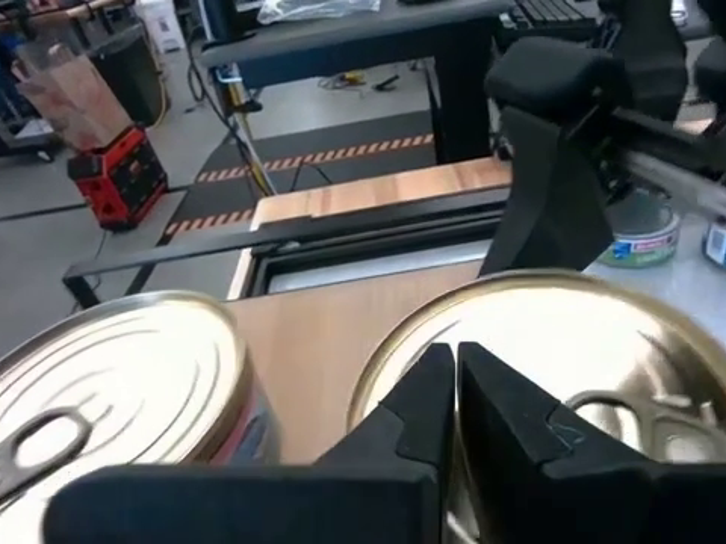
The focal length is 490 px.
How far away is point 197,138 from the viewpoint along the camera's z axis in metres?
3.481

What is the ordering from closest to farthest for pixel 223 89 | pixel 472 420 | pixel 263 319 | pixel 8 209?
pixel 472 420
pixel 263 319
pixel 223 89
pixel 8 209

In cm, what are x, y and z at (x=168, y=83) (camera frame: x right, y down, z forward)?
(-152.6, -149.0, 404.1)

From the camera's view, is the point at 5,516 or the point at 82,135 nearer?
the point at 5,516

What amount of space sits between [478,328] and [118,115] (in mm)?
2871

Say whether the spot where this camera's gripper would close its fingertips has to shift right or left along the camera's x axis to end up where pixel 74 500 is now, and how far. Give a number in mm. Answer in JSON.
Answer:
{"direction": "left", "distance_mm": 42}

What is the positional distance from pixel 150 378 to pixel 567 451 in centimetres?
12.0

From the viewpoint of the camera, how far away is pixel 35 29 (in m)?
3.587

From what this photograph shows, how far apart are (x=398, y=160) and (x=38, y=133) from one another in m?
2.821

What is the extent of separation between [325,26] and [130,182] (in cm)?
217.0

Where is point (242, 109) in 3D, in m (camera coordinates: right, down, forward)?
(-0.204, -0.279, 0.866)

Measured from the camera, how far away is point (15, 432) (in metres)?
0.137

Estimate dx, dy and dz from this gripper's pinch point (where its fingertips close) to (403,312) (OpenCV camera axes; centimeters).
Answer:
(-0.4, -0.4, 9.4)

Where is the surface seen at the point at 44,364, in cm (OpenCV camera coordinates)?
(-9.6, 2.8, 15.8)

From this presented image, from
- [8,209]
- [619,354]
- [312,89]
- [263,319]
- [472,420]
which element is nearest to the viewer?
[472,420]

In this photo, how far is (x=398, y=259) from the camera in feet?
1.582

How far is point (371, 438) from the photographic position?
6.3 centimetres

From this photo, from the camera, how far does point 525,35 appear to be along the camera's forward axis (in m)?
0.715

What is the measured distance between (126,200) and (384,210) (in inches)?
93.05

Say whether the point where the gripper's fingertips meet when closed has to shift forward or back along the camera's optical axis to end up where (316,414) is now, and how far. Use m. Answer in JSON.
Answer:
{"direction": "forward", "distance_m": 0.063}

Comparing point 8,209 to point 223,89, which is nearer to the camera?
point 223,89

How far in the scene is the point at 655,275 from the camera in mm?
385

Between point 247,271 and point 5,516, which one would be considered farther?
point 247,271

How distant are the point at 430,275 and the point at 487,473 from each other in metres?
0.142

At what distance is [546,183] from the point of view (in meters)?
0.134

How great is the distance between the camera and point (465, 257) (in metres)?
0.461

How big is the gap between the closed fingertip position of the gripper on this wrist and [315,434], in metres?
0.075
